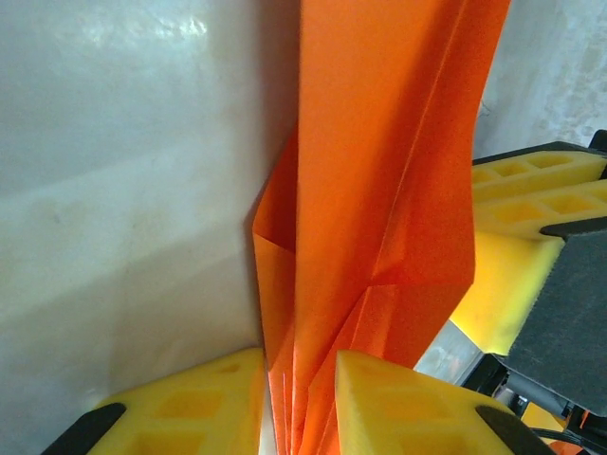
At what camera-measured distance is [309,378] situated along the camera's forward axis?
0.098 metres

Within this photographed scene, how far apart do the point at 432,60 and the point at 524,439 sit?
0.255 feet

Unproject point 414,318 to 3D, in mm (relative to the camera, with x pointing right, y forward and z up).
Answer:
(31, 98, -23)

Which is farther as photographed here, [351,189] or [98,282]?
[351,189]

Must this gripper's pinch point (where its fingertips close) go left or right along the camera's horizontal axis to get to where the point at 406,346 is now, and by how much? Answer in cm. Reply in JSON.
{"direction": "right", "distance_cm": 2.9}

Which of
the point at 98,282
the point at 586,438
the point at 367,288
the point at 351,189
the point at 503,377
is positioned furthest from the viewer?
the point at 503,377

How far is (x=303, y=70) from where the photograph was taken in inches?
2.46

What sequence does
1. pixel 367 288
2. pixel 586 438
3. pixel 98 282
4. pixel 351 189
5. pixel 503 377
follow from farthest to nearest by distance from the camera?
pixel 503 377, pixel 586 438, pixel 367 288, pixel 351 189, pixel 98 282

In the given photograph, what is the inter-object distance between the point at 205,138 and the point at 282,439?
0.285 ft

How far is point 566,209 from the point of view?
0.298 feet

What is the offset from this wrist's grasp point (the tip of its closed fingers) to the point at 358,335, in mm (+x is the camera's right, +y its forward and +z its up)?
(17, 12, 5)

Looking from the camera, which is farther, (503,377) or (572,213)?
(503,377)

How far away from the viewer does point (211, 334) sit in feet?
0.257

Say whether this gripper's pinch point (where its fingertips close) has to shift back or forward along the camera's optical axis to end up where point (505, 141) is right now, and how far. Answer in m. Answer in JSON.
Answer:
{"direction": "forward", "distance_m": 0.071}

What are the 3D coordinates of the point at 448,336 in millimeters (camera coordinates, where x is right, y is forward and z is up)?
(88, 216, -61)

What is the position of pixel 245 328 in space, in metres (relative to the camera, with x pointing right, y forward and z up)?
(-0.012, 0.086, -0.022)

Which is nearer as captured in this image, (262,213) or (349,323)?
(262,213)

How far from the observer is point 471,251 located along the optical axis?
8.8cm

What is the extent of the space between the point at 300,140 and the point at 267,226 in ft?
0.060

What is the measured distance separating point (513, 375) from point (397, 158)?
363mm

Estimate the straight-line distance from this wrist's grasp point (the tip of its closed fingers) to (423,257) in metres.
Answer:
0.042

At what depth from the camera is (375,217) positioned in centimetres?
9.3

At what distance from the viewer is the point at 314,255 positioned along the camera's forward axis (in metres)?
0.081

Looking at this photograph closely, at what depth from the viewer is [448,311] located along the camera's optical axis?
9.3cm

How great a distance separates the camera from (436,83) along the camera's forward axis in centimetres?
9.1

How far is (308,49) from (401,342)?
0.252ft
